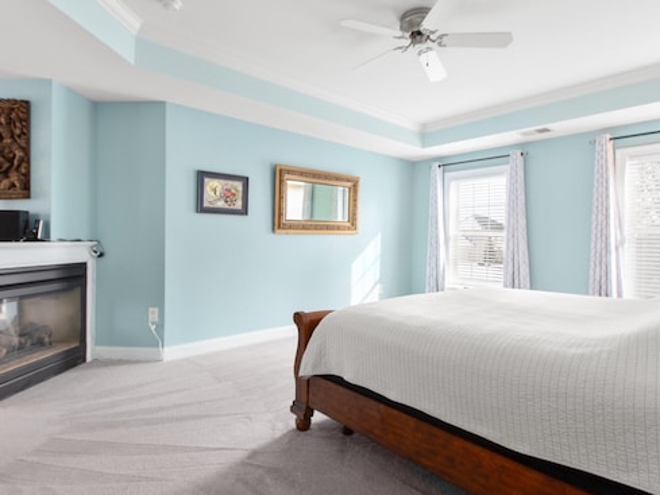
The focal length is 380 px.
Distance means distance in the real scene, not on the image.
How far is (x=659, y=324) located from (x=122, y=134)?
388 cm

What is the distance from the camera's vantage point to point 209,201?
145 inches

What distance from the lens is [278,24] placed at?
2635mm

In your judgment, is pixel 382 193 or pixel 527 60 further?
pixel 382 193

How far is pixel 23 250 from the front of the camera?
9.06ft

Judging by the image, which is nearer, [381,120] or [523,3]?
[523,3]

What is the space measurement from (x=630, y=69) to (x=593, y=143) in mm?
880

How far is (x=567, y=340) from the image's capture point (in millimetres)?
1375

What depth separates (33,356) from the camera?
9.64 feet

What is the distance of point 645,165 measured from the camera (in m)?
3.57

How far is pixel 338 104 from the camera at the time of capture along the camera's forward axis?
398 cm

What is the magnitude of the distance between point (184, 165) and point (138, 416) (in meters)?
2.12

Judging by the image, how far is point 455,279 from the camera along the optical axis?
5239 millimetres

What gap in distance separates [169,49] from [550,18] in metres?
2.65

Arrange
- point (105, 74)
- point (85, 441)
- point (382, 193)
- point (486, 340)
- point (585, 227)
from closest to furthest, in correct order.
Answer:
point (486, 340)
point (85, 441)
point (105, 74)
point (585, 227)
point (382, 193)

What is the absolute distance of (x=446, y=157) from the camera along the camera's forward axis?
17.3 ft

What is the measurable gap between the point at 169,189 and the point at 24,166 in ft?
3.30

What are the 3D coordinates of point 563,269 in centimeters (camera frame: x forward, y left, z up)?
(409, -255, -23)

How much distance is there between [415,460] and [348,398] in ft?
1.42

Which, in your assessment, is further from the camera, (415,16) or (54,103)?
(54,103)

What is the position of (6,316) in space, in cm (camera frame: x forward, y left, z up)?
(276, 223, -47)

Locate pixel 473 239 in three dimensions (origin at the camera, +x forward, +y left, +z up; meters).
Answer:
(5.04, -1.91, 0.11)

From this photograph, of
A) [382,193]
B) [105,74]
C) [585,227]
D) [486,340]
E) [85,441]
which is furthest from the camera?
[382,193]
